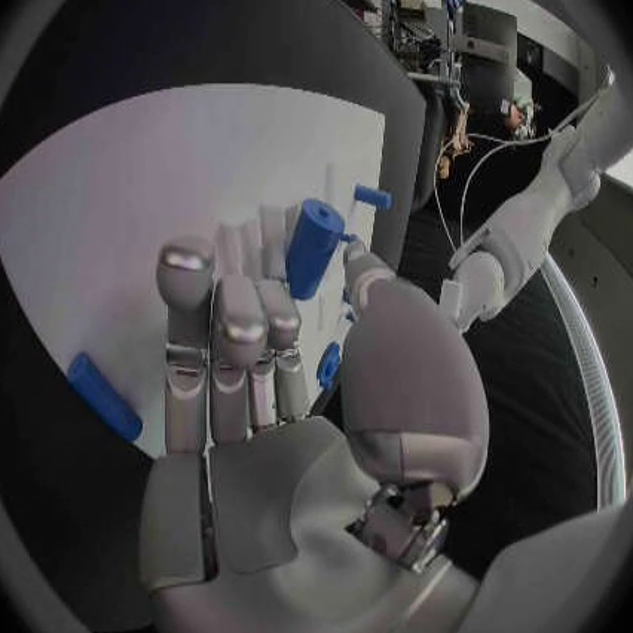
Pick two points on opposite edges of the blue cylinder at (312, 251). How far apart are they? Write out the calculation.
Real span ≈ 3.1 cm
Edge pixels: (289, 244), (331, 257)
Span in pixels = √((331 − 289)² + (257 − 244)²) = 44 px
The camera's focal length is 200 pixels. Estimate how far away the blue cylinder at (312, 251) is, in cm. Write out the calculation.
Distance = focal length × real span ÷ span in pixels = 200 × 3.1 ÷ 44 = 14.1 cm
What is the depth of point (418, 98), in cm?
35.6
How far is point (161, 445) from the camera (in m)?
0.114
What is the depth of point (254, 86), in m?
0.092
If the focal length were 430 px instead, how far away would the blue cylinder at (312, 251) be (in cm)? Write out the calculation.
Distance = focal length × real span ÷ span in pixels = 430 × 3.1 ÷ 44 = 30.3 cm
